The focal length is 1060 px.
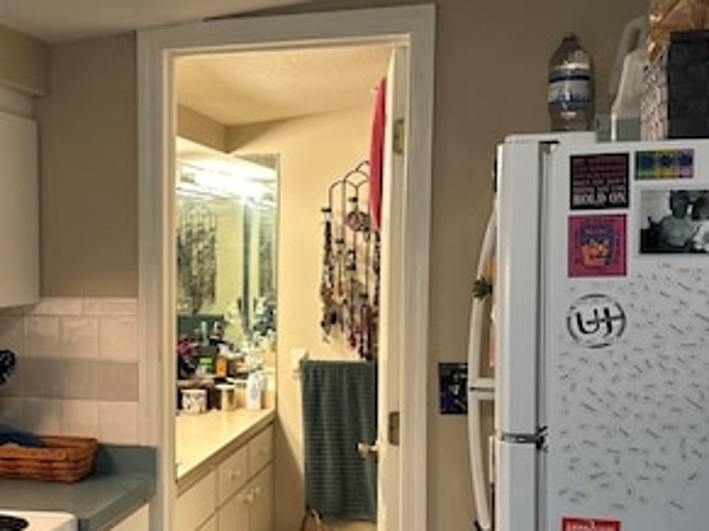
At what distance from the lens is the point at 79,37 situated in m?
2.85

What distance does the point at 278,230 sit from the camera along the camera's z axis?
4.78m

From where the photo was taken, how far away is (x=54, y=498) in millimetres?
2540

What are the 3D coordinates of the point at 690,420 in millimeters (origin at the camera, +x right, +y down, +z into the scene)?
(555, 262, 1870)

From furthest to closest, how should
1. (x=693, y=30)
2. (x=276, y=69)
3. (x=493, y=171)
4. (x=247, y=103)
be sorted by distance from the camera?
1. (x=247, y=103)
2. (x=276, y=69)
3. (x=493, y=171)
4. (x=693, y=30)

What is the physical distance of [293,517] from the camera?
4785mm

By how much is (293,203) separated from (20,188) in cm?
209

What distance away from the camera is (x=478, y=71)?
9.01ft

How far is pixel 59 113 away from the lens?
2908 mm

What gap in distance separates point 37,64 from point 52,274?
0.58 meters

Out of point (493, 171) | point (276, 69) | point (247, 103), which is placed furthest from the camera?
point (247, 103)

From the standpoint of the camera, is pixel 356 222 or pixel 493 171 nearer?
pixel 493 171

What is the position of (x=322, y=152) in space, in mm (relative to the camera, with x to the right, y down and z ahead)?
(-148, -497, 4742)

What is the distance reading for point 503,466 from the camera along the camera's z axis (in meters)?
1.97

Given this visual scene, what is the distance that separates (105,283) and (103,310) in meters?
0.07

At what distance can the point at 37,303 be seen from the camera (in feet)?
9.48

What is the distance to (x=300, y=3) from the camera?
280 cm

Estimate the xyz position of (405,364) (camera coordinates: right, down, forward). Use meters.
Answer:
(0.13, 0.26, 2.78)

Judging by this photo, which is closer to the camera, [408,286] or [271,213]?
[408,286]

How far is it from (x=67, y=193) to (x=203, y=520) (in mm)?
1277

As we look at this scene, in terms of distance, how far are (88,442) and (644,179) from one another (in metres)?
1.64

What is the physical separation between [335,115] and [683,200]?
2.99m

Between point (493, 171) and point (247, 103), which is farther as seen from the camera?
point (247, 103)
